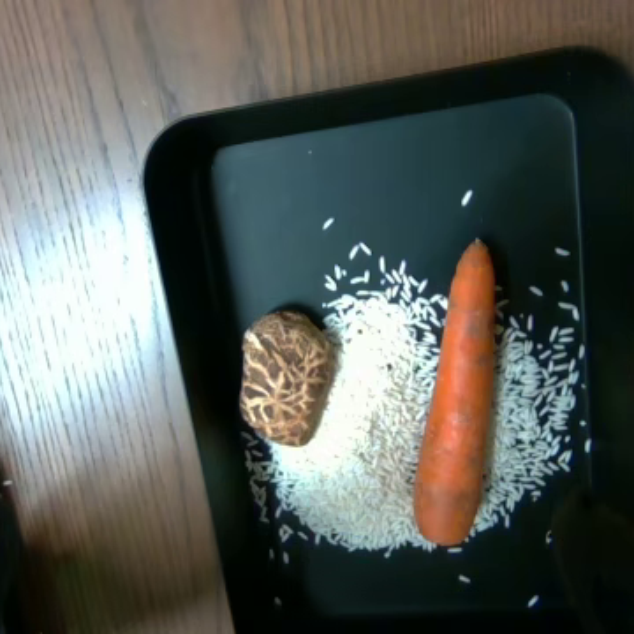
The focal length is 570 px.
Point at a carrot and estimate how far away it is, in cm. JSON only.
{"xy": [451, 455], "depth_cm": 24.9}
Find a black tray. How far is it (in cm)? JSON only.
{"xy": [515, 129], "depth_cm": 23.7}
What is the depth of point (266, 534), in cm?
30.1
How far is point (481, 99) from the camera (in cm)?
23.4
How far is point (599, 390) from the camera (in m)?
0.25
